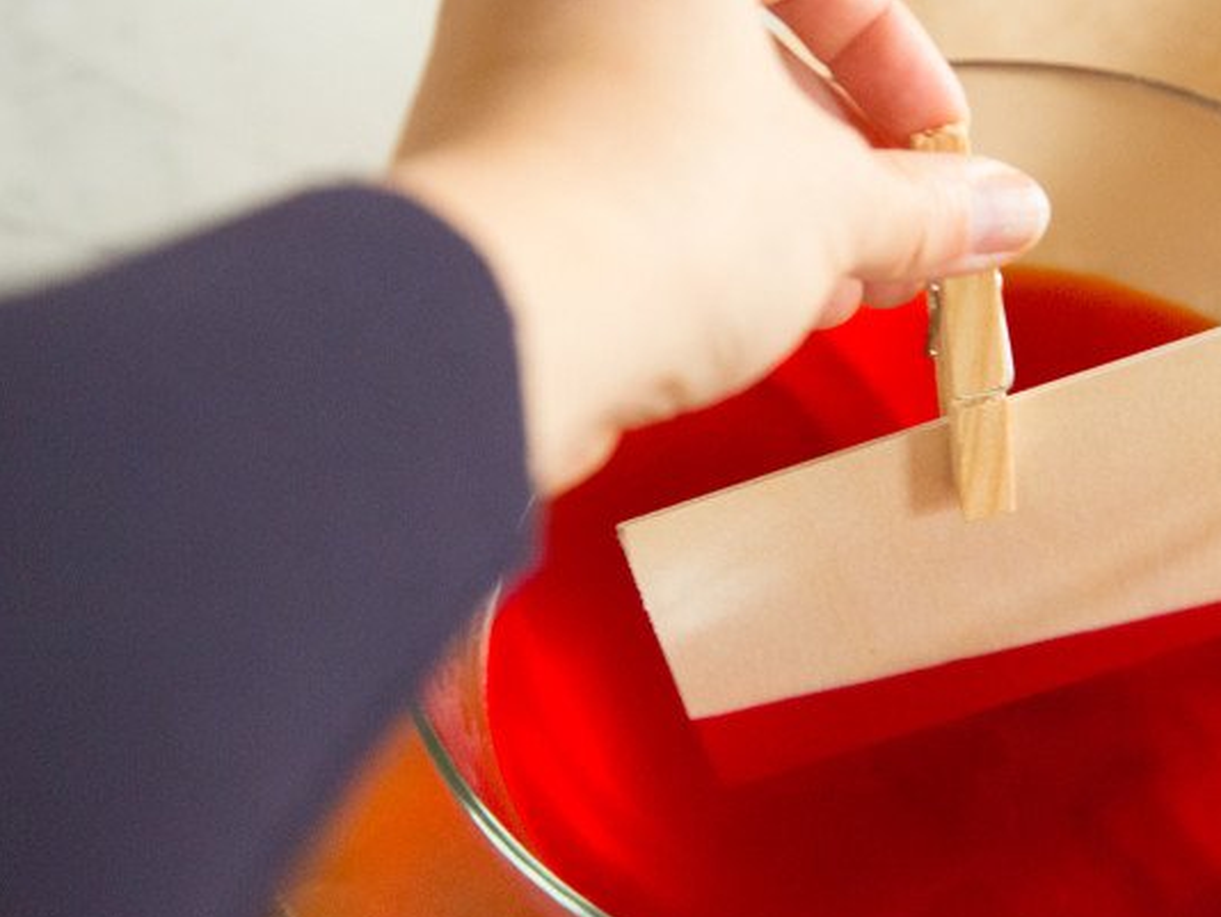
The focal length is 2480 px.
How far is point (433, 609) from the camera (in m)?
0.358
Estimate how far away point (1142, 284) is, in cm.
55.0
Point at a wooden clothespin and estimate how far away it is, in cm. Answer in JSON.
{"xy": [970, 367], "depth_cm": 44.8}
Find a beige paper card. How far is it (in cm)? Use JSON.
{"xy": [1004, 581], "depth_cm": 46.9}
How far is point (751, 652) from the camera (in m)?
0.464
